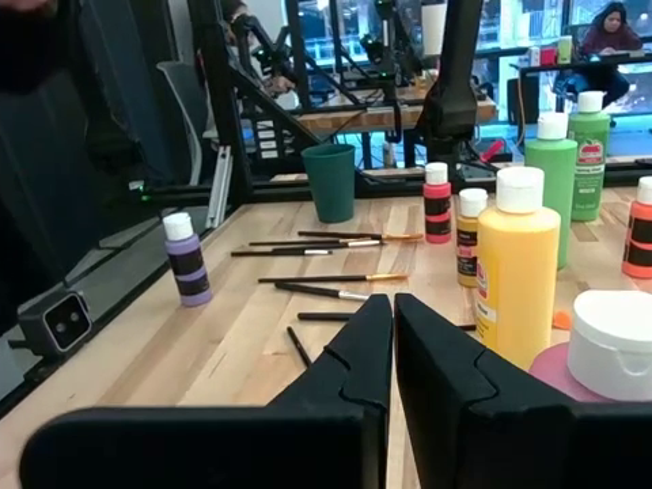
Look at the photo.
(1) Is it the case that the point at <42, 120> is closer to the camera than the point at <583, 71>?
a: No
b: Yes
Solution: b: Yes
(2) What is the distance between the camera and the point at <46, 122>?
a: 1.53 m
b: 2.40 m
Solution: b: 2.40 m
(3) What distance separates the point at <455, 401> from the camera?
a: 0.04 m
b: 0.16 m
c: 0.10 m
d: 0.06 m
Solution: d: 0.06 m
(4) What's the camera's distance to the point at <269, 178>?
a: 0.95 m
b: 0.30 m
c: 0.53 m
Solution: a: 0.95 m
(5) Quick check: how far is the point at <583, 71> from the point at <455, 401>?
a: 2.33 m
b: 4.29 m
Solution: b: 4.29 m
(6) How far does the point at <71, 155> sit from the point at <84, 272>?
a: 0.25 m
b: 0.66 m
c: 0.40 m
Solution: b: 0.66 m
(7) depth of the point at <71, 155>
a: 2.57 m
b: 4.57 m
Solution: a: 2.57 m
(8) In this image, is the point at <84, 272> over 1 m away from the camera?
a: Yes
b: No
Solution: a: Yes
